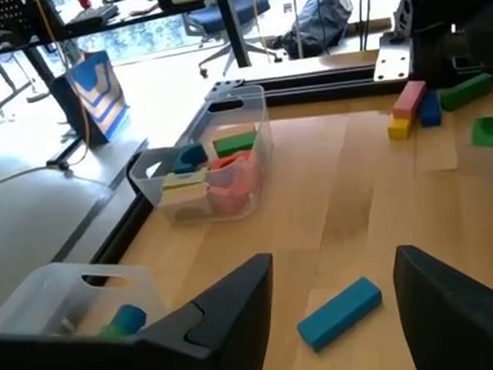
Quick one: tapping the blue block at (320, 328) to move it farther from the red block at (412, 94). left or right side, as seen in the image?
right
Moving leftward in the image from the blue block at (320, 328), is the gripper heading away from or toward the red block at (412, 94)?
away from
In standard image coordinates, where y grows downward, which of the blue block at (320, 328) or the red block at (412, 94) has the smaller y value?
the red block
If the blue block at (320, 328) were picked up and set down right beside the red block at (412, 94), would it have moved mostly away from the camera or toward the camera?
away from the camera
